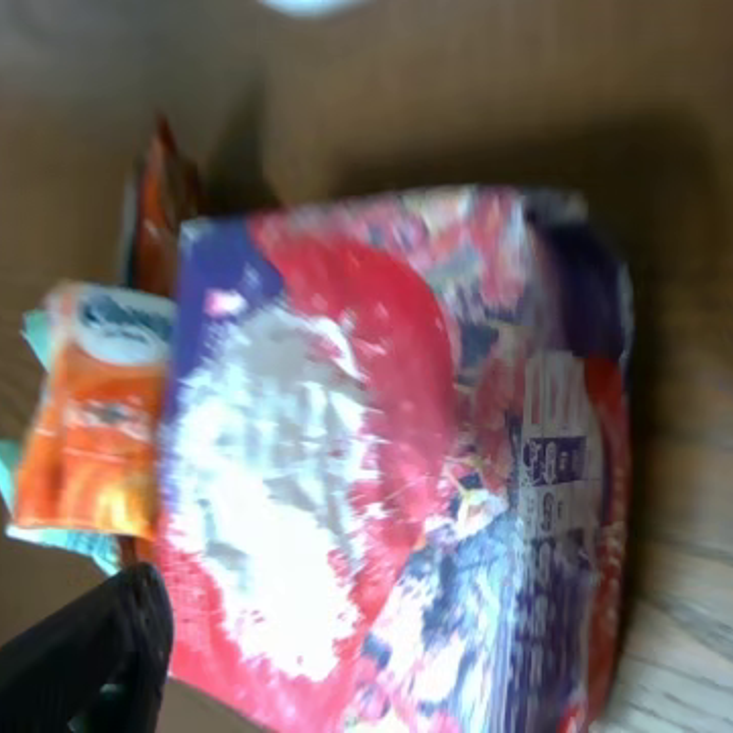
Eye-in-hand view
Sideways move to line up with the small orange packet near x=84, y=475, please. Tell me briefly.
Looks like 10.4 cm to the left.
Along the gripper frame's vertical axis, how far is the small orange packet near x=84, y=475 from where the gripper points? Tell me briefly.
It's 3.4 cm down.
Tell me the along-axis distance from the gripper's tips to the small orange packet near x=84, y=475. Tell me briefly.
8.2 cm.
